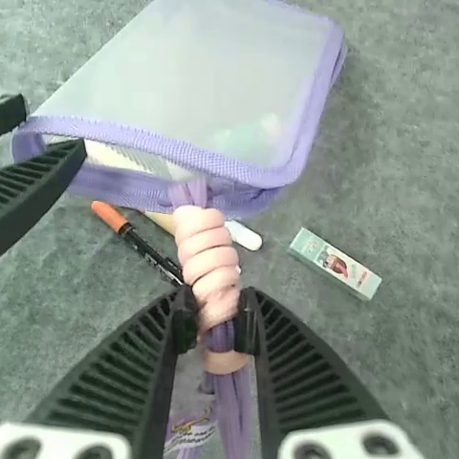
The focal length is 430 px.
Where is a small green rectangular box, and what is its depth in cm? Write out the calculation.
Location: (308, 248)
Opposite edges: (294, 239), (376, 291)
Span in the image = √((376 - 294)² + (291 - 239)²) = 97 px
True span ≈ 5.9 cm
Distance from the camera = focal length · true span / span in the image = 430 · 5.9 / 97 = 26.2 cm
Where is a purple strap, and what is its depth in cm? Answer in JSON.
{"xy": [231, 387], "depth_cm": 13.5}
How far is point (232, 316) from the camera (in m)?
0.131
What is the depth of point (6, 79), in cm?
30.4
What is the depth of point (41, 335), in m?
0.262
